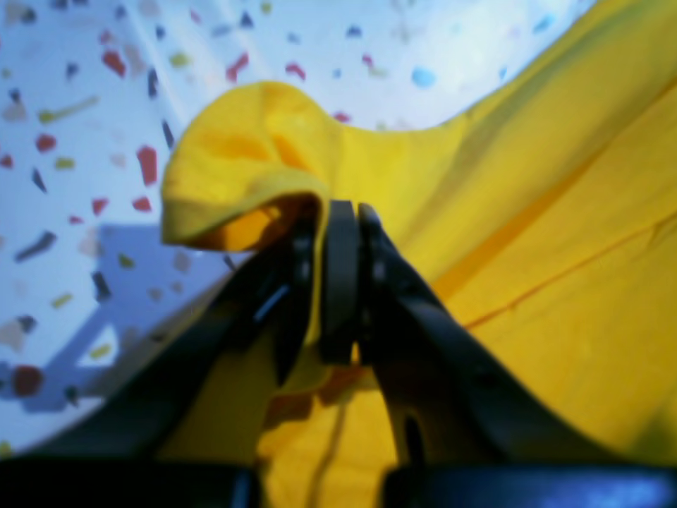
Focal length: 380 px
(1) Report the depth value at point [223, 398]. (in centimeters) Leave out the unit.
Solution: 6.8
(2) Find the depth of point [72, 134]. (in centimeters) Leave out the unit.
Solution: 18.7
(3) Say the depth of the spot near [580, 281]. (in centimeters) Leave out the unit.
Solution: 21.3
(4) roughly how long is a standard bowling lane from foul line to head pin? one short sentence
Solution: It's about 18.3 meters (60 feet) from the foul line to the head pin.
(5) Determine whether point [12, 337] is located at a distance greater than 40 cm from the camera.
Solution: nope
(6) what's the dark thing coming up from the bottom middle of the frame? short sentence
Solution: It's the gripper, with its dark fingers reaching into the scene.
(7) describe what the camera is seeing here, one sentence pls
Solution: A dark gripper is at a bunched-up yellow cloth lying on a white surface with multicolored speckles.
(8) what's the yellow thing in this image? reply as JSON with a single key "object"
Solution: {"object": "piece of yellow fabric"}
